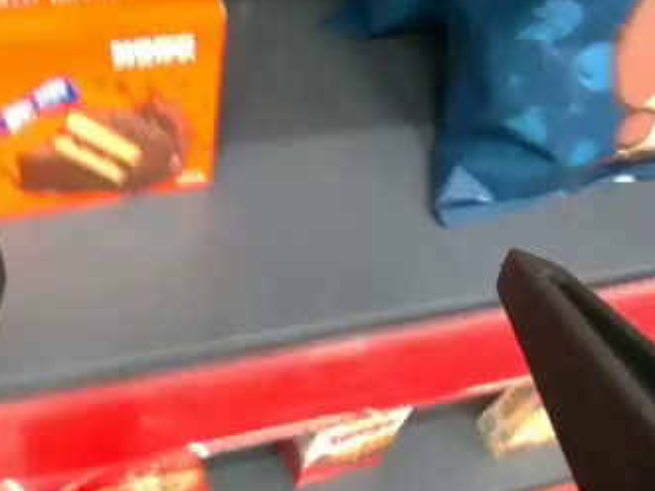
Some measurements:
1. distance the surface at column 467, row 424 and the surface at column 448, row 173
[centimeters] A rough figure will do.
47 cm.
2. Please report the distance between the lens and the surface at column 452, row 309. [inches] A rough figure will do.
12 in.
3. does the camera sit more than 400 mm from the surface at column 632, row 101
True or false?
False.
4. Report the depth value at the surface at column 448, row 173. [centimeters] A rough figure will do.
35 cm.
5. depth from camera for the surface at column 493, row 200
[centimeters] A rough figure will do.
35 cm.
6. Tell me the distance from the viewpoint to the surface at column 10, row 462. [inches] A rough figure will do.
10 in.
